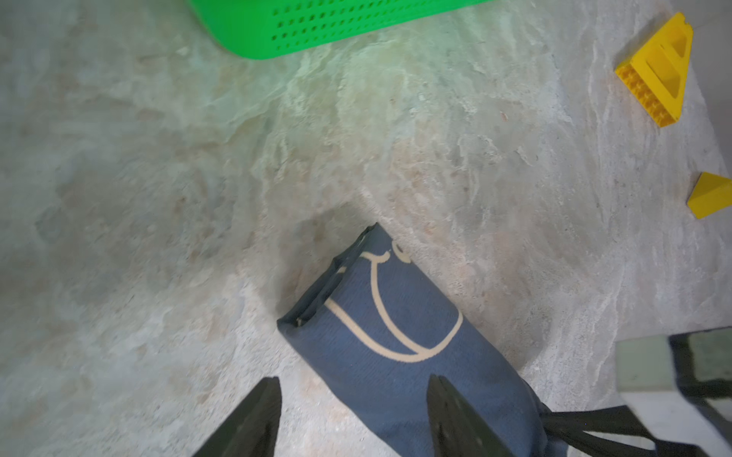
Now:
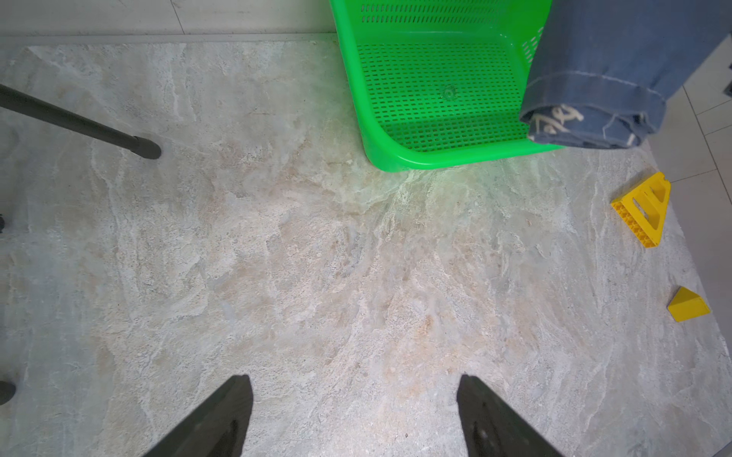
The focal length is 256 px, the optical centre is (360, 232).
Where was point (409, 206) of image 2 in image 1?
[309, 117]
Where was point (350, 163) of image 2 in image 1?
[185, 54]
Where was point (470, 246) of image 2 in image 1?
[418, 168]
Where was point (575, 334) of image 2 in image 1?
[576, 264]
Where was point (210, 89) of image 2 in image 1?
out of view
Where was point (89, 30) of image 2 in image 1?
out of view
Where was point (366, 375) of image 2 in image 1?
hidden
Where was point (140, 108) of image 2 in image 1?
out of view
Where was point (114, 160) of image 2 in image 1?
out of view
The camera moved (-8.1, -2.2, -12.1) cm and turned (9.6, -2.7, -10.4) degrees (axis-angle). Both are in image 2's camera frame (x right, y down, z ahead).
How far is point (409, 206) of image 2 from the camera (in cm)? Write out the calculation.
Same point in image 1: (309, 117)
Lens distortion: small
With the camera's turn undone = (309, 117) rotated by (-9.6, 2.7, 10.4) degrees = (340, 160)
Disparity in x = 340 - 409 = -69 px
Pixels from centre = 340 - 360 = -20 px
Depth = (focal length × move right - pixels from centre × move ahead) / disparity = (256 × (-8.1) - (-20) × (-12.1)) / (-69) = (-2073.6 - 242) / (-69) = -2315.6 / (-69) = 33.6 cm
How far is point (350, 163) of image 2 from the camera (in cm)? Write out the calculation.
Same point in image 1: (185, 54)
Lens distortion: small, but non-square pixels can throw off triangulation
Estimated depth ≈ 32.2 cm
